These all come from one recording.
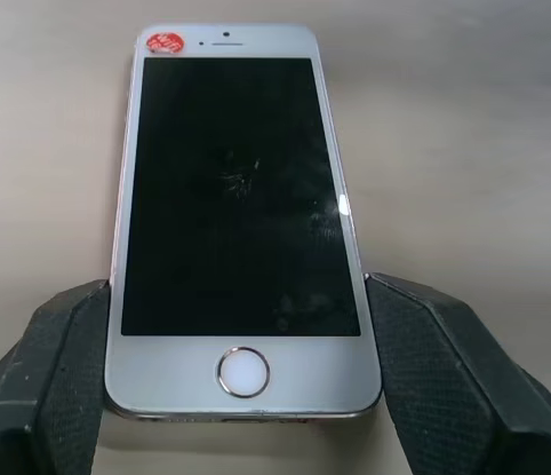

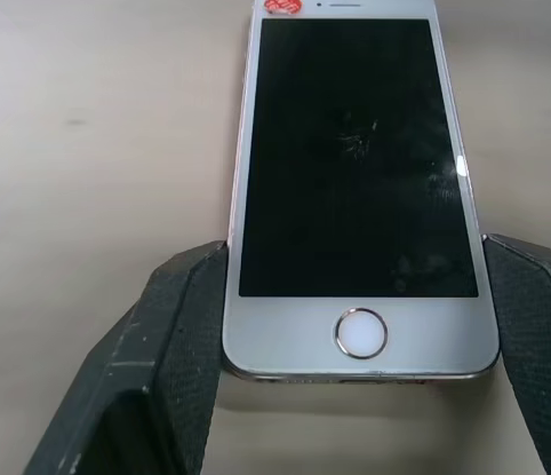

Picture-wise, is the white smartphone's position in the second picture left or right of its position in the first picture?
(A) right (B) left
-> (A)
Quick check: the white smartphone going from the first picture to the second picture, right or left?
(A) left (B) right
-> (B)
